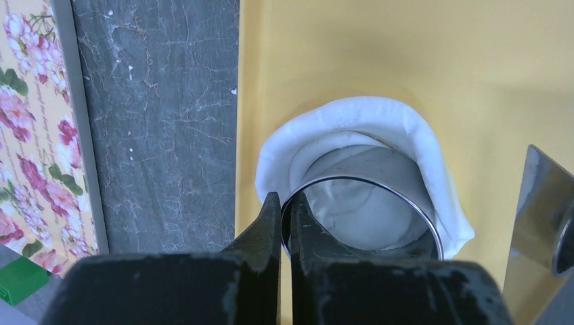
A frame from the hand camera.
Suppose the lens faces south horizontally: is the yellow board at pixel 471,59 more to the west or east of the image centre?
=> west
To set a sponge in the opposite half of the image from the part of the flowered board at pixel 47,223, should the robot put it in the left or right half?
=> right
